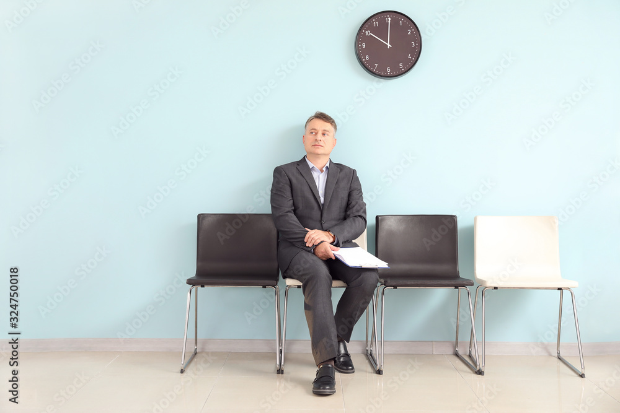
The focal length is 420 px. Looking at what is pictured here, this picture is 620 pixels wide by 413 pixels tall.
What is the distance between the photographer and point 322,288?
2.17 meters

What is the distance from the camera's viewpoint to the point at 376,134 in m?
2.73

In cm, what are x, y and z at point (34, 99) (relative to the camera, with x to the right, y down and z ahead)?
(-177, -69, 270)

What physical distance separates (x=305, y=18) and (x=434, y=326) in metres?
2.16

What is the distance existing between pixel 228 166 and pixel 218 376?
1272 mm

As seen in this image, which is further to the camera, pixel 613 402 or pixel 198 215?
pixel 198 215

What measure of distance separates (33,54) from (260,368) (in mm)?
2439

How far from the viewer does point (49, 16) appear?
2.69m

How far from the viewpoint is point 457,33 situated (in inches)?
107

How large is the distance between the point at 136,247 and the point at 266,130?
114 cm

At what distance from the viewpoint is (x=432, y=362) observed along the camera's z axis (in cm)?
252

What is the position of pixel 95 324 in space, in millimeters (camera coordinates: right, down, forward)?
(-1388, 763, 2715)

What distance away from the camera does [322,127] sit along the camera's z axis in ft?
8.25

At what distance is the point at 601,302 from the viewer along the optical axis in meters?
2.72

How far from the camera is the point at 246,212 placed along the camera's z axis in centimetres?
276

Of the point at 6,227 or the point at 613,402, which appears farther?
the point at 6,227

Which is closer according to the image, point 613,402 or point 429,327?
point 613,402

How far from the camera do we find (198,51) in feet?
8.88

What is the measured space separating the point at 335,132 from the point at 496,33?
1.23 meters

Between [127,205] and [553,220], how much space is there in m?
2.71

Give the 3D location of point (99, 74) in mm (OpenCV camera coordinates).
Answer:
(-1357, -852, 2701)
